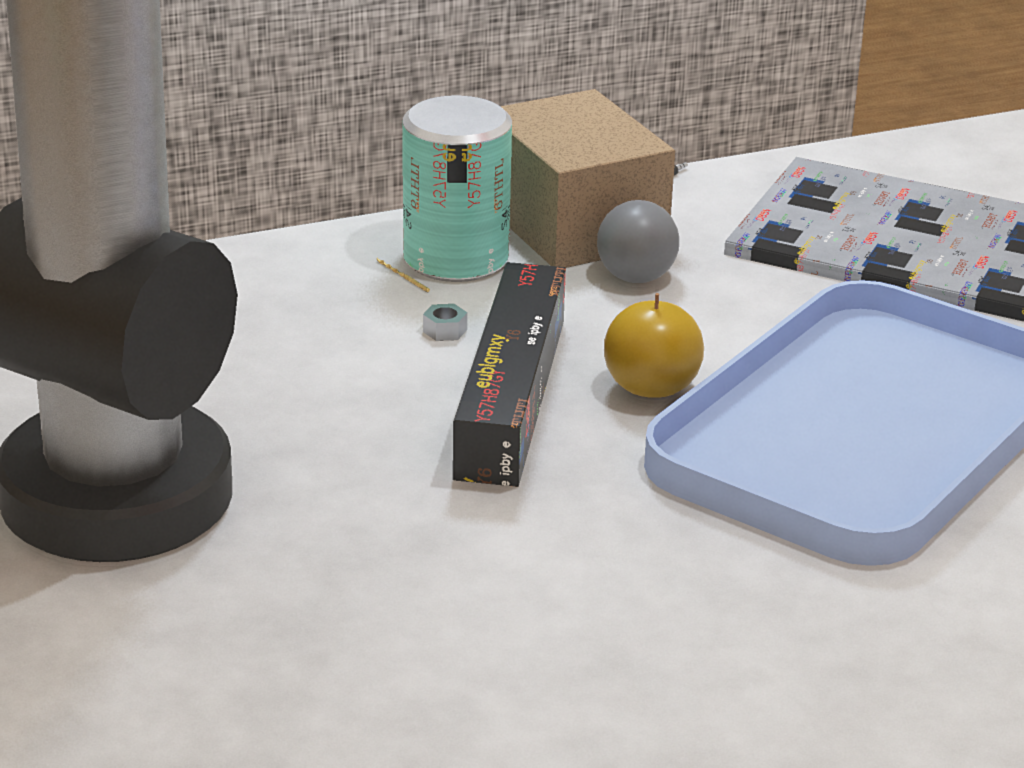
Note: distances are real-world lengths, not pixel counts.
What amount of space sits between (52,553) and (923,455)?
0.52 metres

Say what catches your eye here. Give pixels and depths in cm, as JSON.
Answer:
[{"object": "ball", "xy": [638, 241], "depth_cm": 153.7}]

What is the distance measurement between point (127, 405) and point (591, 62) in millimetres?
927

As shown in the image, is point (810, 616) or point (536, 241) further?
point (536, 241)

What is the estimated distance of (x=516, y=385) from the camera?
136.8cm

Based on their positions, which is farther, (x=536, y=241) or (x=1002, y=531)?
(x=536, y=241)

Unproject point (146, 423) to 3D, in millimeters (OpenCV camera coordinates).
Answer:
(-203, 22, 1268)

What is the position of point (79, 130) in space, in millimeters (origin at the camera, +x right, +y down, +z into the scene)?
(-222, -130, 1170)

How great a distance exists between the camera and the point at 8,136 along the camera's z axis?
1.88 m

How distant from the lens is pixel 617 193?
5.181 feet

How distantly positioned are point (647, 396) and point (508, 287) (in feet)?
0.40

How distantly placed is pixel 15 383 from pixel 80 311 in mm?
251

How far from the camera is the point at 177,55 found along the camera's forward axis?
189.8 cm

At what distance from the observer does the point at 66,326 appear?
1213 millimetres

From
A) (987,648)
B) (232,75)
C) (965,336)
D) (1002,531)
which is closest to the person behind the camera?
(987,648)

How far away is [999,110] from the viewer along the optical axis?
12.887 ft

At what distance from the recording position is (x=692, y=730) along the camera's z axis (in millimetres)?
1159

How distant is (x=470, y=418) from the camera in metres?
1.33
